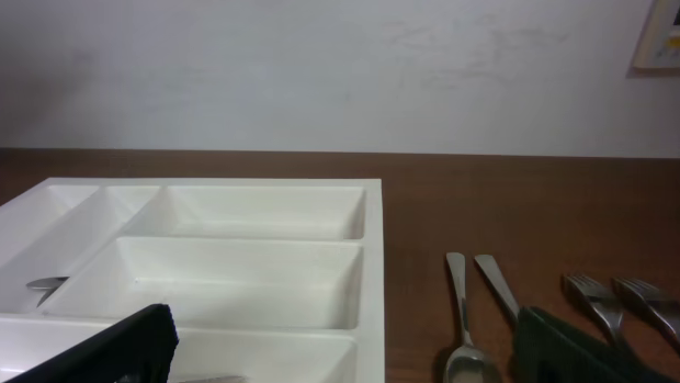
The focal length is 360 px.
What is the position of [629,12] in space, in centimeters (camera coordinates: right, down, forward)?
(39.3, -24.3, 47.9)

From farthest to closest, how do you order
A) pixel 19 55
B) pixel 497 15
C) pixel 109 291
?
pixel 19 55
pixel 497 15
pixel 109 291

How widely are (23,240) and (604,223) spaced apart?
678 mm

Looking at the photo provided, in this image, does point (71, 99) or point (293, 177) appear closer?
point (293, 177)

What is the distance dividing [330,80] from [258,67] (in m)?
0.12

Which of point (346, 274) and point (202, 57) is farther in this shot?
point (202, 57)

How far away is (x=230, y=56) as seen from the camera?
0.57 m

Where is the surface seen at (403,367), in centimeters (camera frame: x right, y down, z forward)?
(4.7, 13.1, 26.5)

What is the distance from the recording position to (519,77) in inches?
21.05

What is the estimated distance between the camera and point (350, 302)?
323mm

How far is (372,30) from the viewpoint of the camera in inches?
20.85

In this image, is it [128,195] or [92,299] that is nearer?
[92,299]

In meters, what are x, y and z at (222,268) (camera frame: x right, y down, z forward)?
(-0.114, 0.075, 0.345)

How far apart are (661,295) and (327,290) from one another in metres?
0.29

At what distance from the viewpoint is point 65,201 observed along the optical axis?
1.467 ft

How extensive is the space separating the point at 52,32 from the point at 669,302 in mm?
893

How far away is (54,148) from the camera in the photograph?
27.58 inches

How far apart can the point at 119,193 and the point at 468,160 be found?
0.51 meters

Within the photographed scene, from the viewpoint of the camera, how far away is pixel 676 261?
358mm

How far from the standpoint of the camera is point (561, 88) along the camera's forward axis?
534mm

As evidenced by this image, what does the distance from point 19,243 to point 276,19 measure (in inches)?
17.34

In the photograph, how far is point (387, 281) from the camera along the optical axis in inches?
13.61

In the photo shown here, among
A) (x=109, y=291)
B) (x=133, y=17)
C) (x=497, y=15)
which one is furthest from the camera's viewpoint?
(x=133, y=17)
